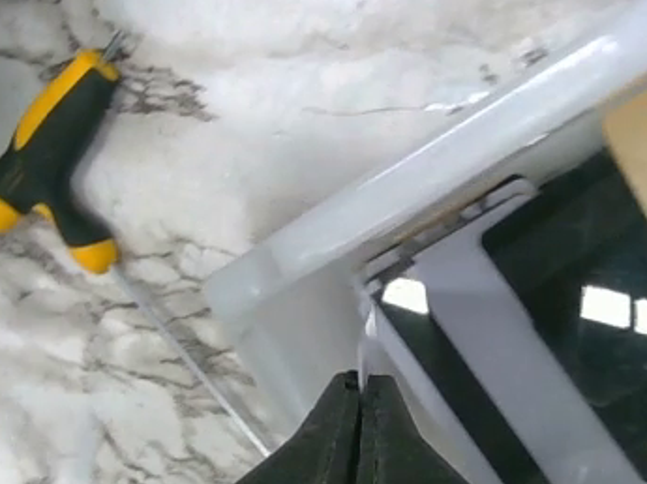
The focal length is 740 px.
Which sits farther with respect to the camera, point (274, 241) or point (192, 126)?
point (192, 126)

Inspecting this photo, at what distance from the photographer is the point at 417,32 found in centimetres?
20.6

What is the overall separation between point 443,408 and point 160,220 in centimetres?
11.8

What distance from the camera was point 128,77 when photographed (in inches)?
9.92

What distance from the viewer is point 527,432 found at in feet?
0.635

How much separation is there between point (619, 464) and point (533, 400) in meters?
0.028

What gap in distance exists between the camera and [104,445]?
29.5 cm

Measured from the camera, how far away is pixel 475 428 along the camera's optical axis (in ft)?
0.657

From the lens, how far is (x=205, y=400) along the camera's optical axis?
0.267 meters

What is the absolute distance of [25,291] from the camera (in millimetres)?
295

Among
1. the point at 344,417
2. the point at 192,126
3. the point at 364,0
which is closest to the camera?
the point at 344,417

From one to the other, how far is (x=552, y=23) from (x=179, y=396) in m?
0.179

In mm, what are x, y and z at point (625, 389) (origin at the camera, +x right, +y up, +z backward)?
(78, -38, -180)

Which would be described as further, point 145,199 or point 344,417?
point 145,199

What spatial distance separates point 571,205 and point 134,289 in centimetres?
16.0

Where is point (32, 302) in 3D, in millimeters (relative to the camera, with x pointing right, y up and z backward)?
(-112, -24, -294)

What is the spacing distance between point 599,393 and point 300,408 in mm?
78

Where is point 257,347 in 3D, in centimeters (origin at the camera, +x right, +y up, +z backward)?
(-1.7, -2.8, -19.1)

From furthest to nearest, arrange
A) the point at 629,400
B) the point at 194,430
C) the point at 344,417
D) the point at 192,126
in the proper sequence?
1. the point at 194,430
2. the point at 192,126
3. the point at 629,400
4. the point at 344,417

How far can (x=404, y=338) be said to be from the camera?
204 mm

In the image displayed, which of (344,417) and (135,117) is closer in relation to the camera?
(344,417)

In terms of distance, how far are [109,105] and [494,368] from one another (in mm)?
154

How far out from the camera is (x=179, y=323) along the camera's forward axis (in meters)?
0.265
